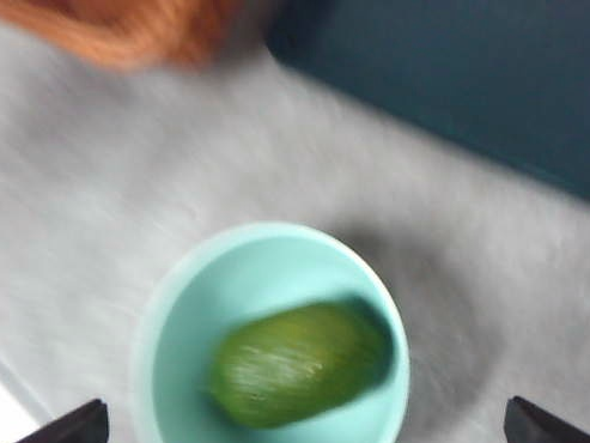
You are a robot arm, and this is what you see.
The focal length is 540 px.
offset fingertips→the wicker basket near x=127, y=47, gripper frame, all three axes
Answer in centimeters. That's 9.3 centimeters left, 8.6 centimeters up and 20.3 centimeters forward.
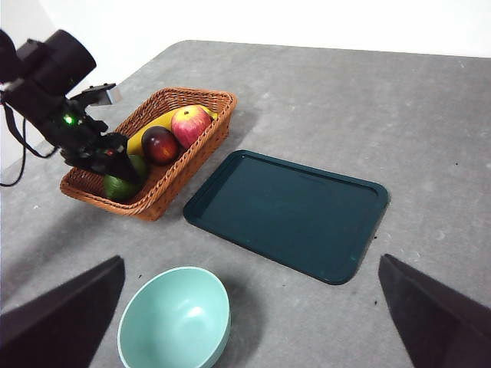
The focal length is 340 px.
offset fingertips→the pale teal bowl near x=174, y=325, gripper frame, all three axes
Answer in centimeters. That's 9.0 centimeters left, 22.7 centimeters down and 21.1 centimeters forward.
